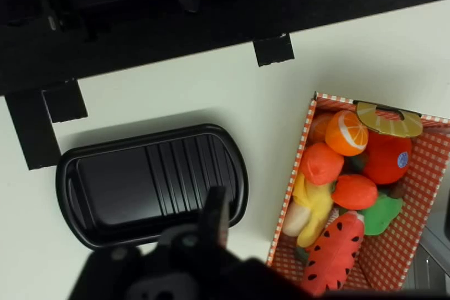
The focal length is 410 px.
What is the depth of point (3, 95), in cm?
54.9
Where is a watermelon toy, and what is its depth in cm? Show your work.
Pixel: (335, 250)
Opposite edges: (315, 243), (354, 263)
Apparent span = sqrt((354 - 315)**2 + (263 - 243)**2) = 44 px
Physical span ~ 5.5 cm
Depth = focal length * physical span / apparent span = 410 * 5.5 / 44 = 51.2 cm
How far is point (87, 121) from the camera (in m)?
0.558
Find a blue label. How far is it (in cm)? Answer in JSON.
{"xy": [403, 154], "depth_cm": 48.9}
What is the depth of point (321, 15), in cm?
123.6
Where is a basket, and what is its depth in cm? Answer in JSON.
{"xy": [386, 253], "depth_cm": 55.5}
